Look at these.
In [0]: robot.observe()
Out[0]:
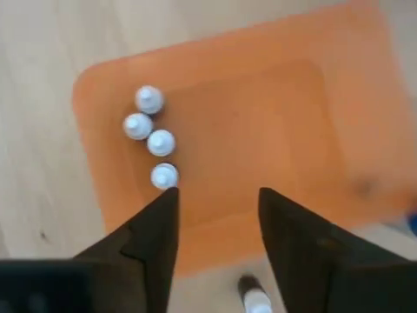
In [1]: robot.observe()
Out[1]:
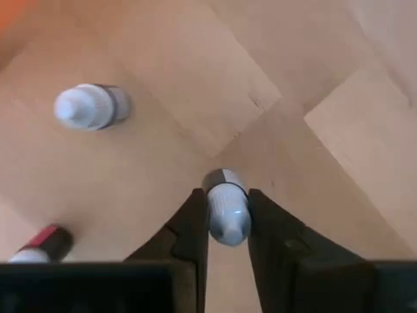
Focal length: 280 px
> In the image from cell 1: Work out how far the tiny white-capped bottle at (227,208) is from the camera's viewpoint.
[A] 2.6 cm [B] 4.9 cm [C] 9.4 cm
[C] 9.4 cm
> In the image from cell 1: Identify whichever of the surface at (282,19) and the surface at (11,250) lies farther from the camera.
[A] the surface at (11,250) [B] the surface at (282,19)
[A] the surface at (11,250)
